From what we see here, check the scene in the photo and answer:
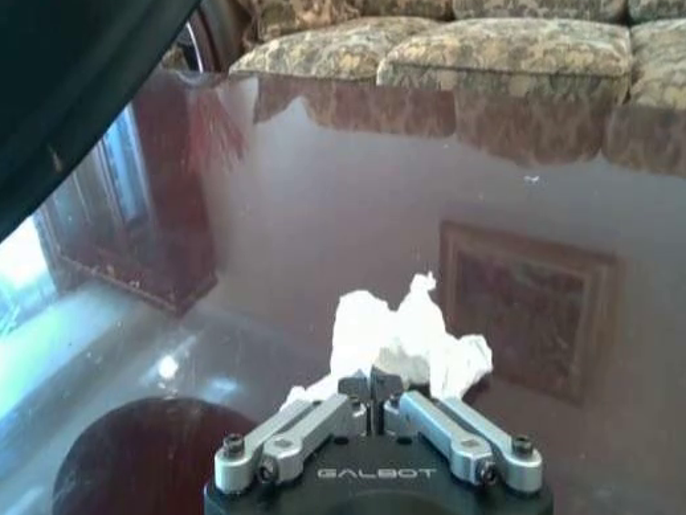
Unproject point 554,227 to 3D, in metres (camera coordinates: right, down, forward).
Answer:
(0.185, -0.020, 0.376)

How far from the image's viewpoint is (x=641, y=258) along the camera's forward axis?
334 millimetres

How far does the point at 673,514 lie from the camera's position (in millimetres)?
196

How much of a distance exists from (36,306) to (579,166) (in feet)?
1.74

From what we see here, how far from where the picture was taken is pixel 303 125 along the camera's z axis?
63.1cm

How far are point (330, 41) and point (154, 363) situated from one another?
111.0 centimetres

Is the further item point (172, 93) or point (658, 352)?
point (172, 93)

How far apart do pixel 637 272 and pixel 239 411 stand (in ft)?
0.97

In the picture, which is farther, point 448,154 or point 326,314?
point 448,154

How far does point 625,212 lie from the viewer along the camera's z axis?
0.39 metres

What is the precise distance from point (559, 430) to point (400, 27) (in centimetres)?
137.9

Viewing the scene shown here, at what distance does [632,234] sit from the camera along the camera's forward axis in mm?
359

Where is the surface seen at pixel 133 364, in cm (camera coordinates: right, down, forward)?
(-14.3, 5.5, 29.2)

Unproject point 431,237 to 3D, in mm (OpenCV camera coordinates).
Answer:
(77, -13, 379)

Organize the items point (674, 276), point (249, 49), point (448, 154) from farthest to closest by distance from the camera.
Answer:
point (249, 49), point (448, 154), point (674, 276)

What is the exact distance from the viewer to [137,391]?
0.27m

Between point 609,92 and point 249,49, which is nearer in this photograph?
point 609,92

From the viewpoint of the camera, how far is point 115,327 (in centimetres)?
32.3

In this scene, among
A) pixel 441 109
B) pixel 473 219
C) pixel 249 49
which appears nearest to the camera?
pixel 473 219

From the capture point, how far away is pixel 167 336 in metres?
0.31

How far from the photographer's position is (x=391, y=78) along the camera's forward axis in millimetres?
1093

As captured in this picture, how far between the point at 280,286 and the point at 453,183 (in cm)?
21.3

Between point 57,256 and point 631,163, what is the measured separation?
58.9 centimetres
